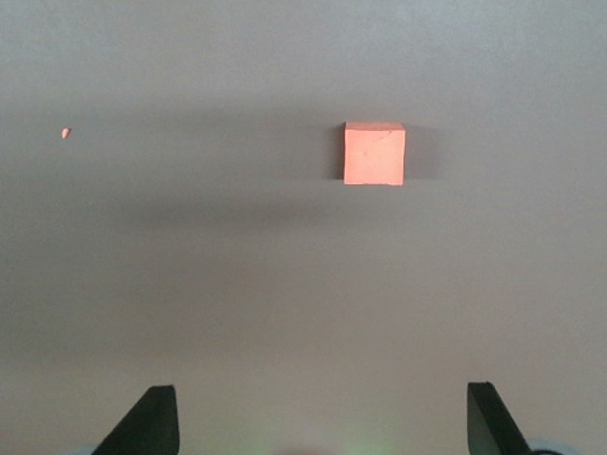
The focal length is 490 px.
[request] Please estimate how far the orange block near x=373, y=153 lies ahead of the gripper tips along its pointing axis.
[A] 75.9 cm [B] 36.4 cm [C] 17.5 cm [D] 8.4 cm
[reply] [B] 36.4 cm
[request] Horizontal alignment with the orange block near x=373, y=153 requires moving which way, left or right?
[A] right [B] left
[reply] [A] right
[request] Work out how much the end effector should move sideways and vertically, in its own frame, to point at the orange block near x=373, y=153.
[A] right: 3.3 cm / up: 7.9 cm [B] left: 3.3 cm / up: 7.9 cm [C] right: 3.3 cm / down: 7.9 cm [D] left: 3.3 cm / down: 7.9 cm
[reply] [A] right: 3.3 cm / up: 7.9 cm
